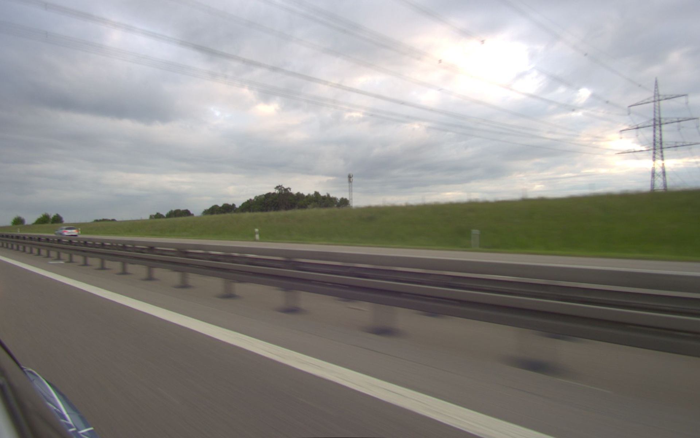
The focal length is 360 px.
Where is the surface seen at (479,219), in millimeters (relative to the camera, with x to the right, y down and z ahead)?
(9933, 126, 26662)

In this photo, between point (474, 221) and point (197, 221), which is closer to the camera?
point (474, 221)

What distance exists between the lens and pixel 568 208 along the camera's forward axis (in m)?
24.7

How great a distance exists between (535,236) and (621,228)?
4142mm

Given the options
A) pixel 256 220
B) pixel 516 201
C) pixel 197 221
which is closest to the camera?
pixel 516 201

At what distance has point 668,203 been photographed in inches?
856

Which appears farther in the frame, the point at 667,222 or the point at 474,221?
the point at 474,221

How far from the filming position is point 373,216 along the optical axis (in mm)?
33749

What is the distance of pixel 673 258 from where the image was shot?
1431cm

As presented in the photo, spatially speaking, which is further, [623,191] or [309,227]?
[309,227]

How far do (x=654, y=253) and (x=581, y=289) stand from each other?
15.8m

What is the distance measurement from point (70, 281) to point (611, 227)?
2459 centimetres

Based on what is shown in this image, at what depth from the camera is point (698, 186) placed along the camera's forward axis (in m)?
24.9

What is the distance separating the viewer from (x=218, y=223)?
162 feet

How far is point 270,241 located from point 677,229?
2836 centimetres

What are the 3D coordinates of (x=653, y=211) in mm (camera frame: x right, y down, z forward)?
(17932, -346, 21144)

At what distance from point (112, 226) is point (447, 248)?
75.2 m

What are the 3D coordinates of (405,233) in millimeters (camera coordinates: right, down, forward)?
(4663, 1190, 27668)

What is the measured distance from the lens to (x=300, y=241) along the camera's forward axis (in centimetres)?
3074

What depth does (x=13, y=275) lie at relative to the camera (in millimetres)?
11196

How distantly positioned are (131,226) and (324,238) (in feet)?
170

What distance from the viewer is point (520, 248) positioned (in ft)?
67.7

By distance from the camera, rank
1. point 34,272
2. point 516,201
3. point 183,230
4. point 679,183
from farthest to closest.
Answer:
point 183,230, point 516,201, point 679,183, point 34,272
